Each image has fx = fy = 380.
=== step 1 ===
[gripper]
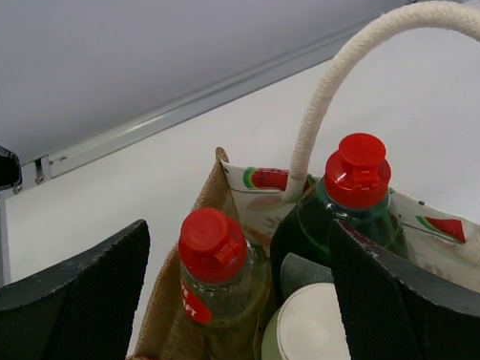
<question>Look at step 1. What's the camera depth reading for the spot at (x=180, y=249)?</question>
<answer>16.5 centimeters</answer>
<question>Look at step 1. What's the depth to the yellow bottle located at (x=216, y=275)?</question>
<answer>16.2 centimeters</answer>
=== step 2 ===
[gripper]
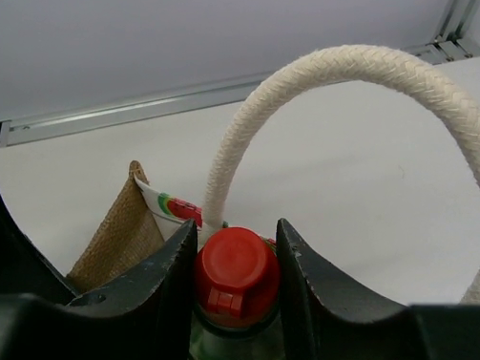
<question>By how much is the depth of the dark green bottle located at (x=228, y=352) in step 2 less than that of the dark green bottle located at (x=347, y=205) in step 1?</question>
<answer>3.4 centimeters</answer>
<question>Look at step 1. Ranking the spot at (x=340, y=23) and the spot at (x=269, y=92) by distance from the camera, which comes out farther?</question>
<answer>the spot at (x=340, y=23)</answer>
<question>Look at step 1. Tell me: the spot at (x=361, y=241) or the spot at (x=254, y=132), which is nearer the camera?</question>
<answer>the spot at (x=361, y=241)</answer>
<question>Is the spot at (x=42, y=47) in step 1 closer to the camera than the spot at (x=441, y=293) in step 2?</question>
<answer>no</answer>
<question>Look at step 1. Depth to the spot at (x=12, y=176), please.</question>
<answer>13.6 centimeters</answer>
